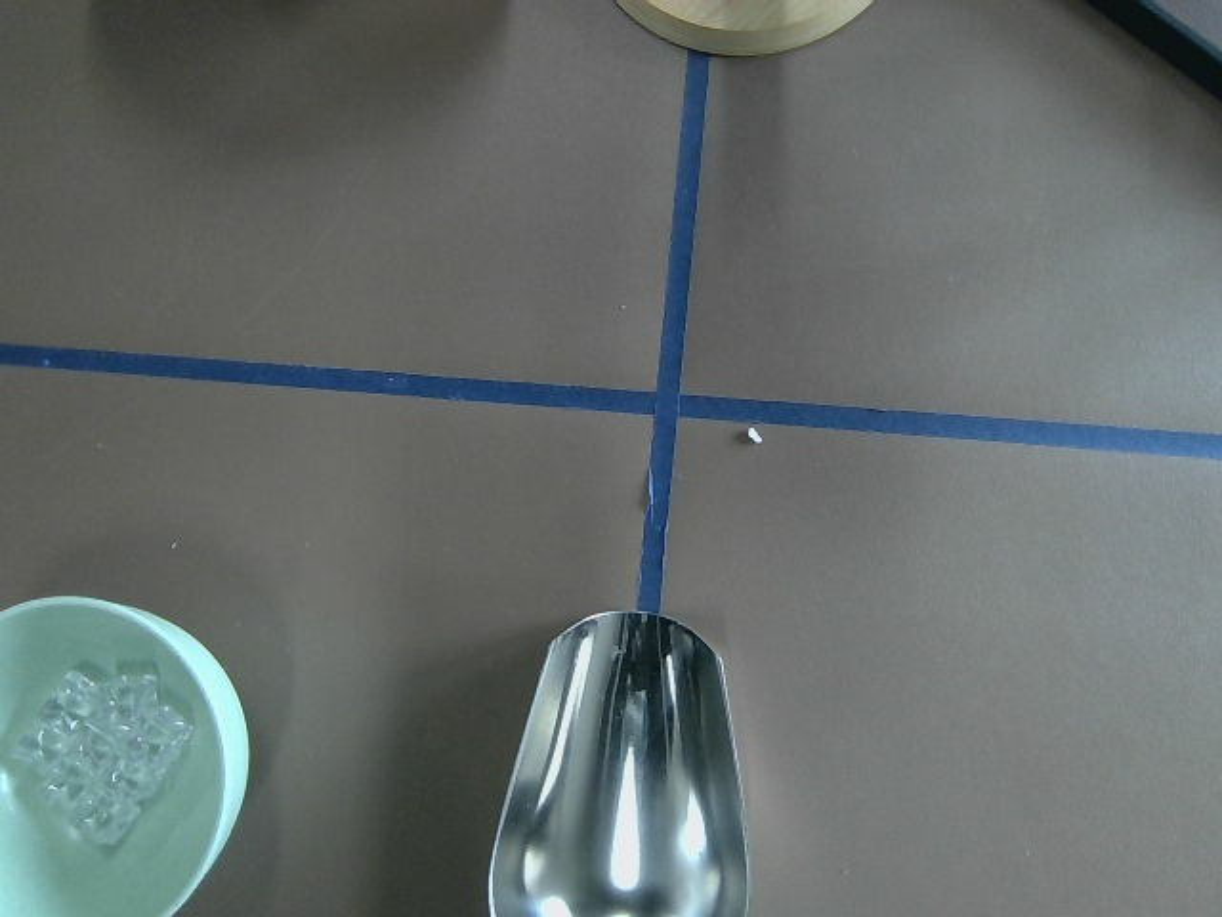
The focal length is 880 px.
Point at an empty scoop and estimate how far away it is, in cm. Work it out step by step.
Location: (623, 782)
Edge pixels: (516, 764), (737, 764)
Size in the image = 737 - 516 = 221 px
True size ≈ 8.8 cm
Distance from the camera = focal length · true size / size in the image = 880 · 8.8 / 221 = 35.0 cm
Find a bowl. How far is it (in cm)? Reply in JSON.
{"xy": [191, 658], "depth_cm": 35.5}
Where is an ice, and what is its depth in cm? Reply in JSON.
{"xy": [94, 744], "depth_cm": 38.2}
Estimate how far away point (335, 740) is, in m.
0.384
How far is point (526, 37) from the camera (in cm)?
40.2
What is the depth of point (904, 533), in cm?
37.1
